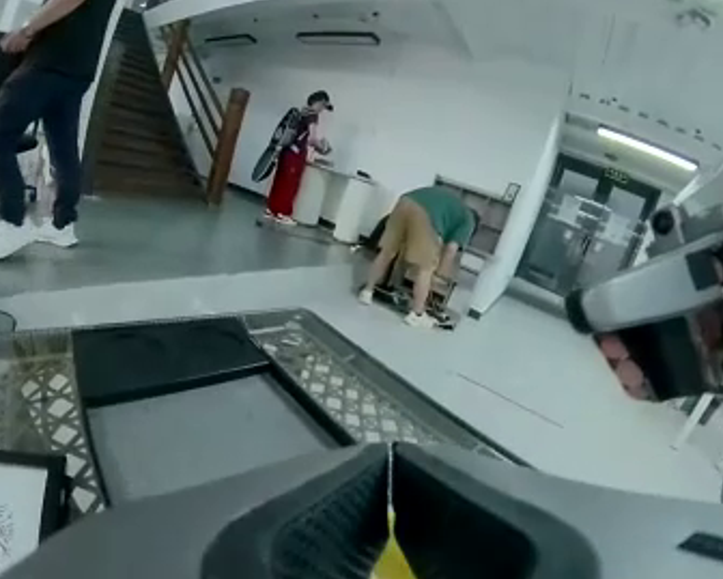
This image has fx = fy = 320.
From the viewpoint of this photo, the surface at (237,78) is 4.67 m away.
The surface at (519,48) is at a depth of 2.61 m.
Between the surface at (672,446) and the surface at (218,158), the greater distance from the camera belongs to the surface at (218,158).
The z-distance from the camera to the surface at (381,433) is 0.43 m.
The estimated distance from the surface at (519,48) to the surface at (325,18) is 2.41 m.
